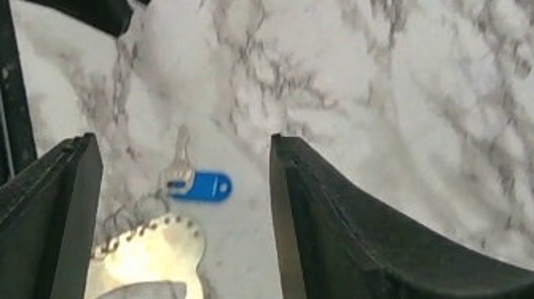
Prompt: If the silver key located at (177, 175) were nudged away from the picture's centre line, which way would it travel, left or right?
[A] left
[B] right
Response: A

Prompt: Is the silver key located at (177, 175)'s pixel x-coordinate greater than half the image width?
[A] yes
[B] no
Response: B

